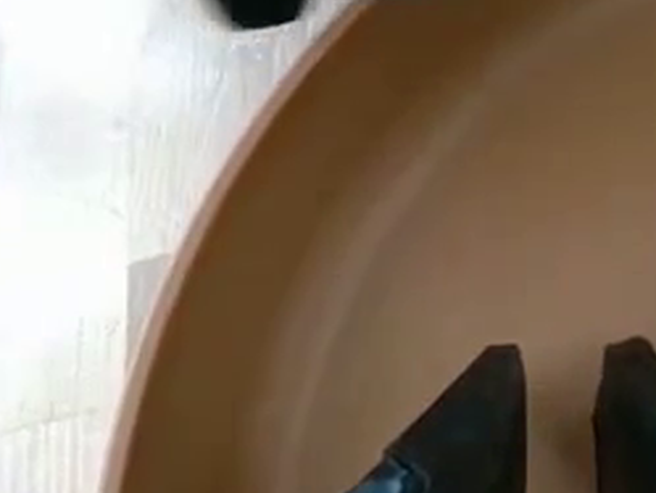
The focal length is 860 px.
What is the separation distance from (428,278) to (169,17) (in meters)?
0.112

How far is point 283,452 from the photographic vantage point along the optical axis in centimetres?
12.8

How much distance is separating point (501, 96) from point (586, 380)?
0.152 ft

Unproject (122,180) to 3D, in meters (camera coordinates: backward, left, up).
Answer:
(-0.198, 0.044, 0.014)

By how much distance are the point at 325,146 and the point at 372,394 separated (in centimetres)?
3.8

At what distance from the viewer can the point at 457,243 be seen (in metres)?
0.126

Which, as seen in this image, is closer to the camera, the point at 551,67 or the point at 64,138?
the point at 551,67

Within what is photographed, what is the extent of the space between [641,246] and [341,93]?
0.167 ft

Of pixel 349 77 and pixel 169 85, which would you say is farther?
pixel 169 85

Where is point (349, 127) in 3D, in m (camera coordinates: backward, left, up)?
(-0.134, -0.004, 0.018)

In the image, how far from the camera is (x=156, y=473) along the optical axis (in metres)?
0.126

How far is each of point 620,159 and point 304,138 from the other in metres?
0.047

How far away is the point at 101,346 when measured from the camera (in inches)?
7.30

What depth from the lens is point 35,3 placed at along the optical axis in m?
0.239

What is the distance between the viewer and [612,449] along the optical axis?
92mm

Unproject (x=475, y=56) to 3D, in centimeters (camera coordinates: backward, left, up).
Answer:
(-13.2, -2.3, 3.0)

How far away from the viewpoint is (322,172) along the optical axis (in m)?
0.134

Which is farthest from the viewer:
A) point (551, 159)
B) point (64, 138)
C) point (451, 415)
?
point (64, 138)

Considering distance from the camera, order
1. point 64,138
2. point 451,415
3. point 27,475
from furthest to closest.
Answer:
1. point 64,138
2. point 27,475
3. point 451,415

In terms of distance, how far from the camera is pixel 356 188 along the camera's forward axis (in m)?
0.135

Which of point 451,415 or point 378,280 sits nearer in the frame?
point 451,415

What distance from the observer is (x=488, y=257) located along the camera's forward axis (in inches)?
4.85
